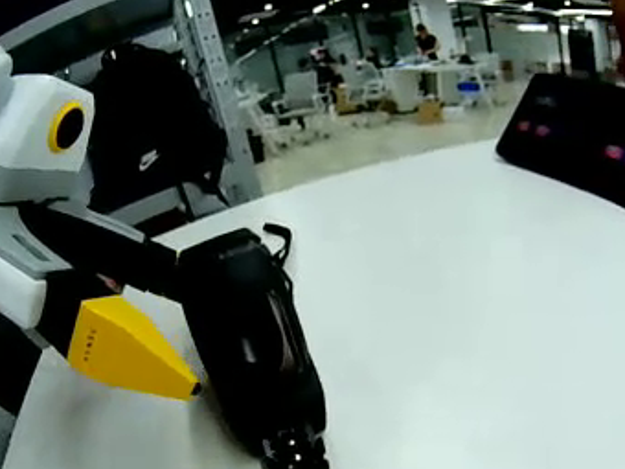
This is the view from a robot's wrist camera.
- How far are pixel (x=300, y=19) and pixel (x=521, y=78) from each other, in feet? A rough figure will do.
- 10 feet
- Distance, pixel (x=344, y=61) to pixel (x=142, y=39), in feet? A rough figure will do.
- 14 feet
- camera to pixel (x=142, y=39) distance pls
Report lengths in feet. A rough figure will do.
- 4 feet
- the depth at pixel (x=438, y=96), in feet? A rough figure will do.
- 13 feet
